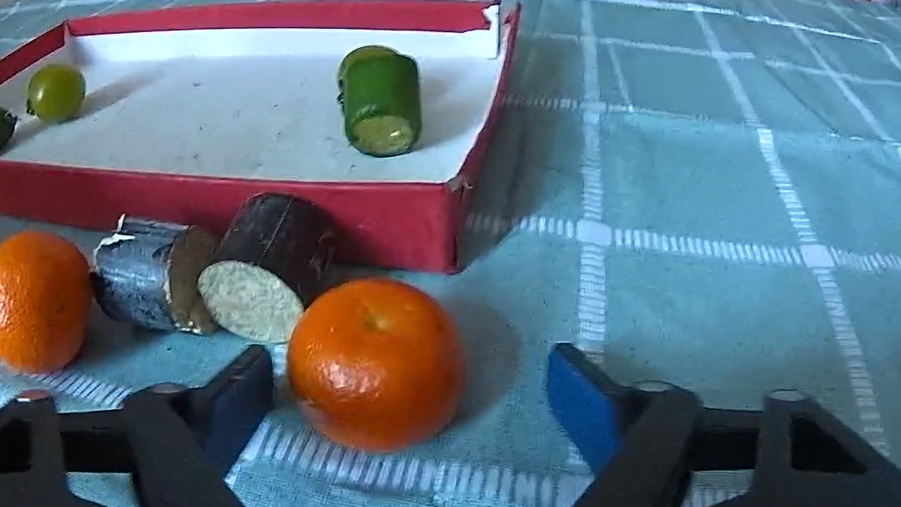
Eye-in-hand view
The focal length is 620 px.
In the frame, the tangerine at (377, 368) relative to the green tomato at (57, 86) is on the right.
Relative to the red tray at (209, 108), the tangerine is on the right in the image.
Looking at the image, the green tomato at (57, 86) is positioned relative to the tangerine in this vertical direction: up.
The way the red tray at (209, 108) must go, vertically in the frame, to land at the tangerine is down.
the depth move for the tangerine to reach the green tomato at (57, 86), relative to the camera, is farther
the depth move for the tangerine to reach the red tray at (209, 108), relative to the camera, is farther
